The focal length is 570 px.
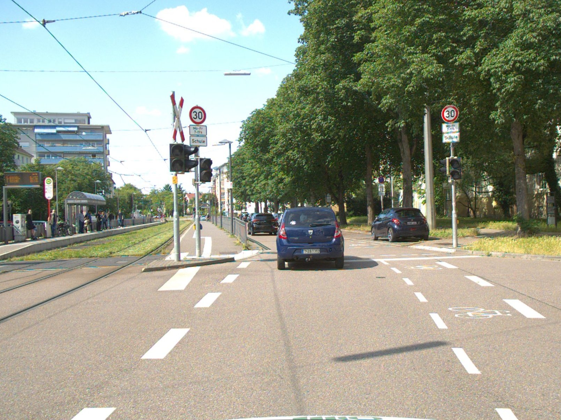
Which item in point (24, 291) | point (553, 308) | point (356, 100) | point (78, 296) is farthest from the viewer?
point (356, 100)

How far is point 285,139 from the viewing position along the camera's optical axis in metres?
39.0

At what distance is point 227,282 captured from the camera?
12.0 meters

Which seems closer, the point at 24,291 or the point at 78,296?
the point at 78,296

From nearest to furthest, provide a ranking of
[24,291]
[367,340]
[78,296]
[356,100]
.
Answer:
[367,340] → [78,296] → [24,291] → [356,100]

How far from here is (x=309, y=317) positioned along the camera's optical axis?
8057mm

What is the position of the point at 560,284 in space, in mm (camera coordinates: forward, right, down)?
(10718, 5414, 1377)

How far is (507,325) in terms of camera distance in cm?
737

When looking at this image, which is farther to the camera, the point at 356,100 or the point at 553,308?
the point at 356,100

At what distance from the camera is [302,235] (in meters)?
13.5

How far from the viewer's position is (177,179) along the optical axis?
15.8 meters

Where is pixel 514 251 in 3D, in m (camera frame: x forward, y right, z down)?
(15.86, 6.68, 1.14)

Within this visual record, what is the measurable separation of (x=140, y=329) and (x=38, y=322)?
1.67 m

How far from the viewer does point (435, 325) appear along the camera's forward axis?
745 cm

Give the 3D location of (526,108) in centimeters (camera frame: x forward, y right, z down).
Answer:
(1985, 880, -346)

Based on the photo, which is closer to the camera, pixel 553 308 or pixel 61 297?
pixel 553 308

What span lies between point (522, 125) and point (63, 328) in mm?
17554

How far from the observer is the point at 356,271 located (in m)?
13.5

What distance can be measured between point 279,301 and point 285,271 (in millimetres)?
4444

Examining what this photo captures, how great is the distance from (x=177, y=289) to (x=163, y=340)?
13.9 feet

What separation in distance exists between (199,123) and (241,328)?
1218 cm

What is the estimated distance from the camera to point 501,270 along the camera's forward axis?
1288cm

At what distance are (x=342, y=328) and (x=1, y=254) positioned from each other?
19251 millimetres
